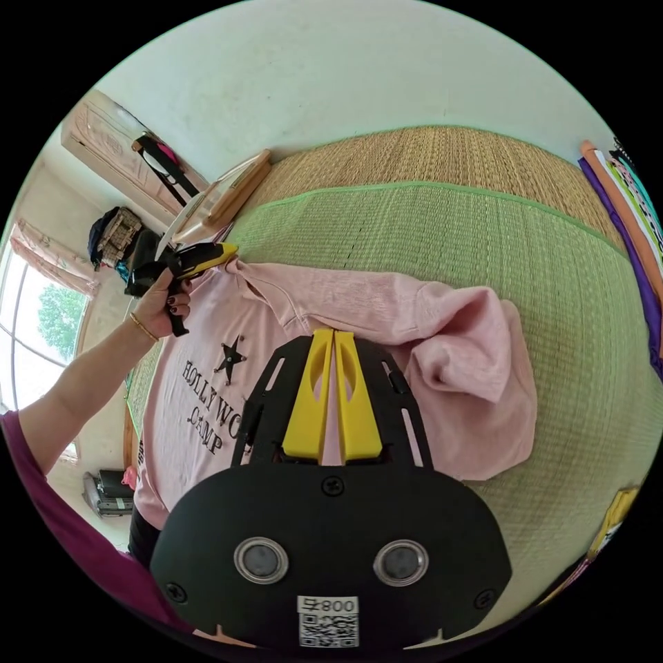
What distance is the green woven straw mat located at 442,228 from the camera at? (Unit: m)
0.166 metres
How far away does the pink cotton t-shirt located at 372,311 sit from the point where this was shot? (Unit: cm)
16.1 centimetres
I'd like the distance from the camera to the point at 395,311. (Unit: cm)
15.0 centimetres
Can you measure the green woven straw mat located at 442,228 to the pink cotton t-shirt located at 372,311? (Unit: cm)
12.3 centimetres
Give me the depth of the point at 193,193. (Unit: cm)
57.8 centimetres
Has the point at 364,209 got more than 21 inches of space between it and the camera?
no
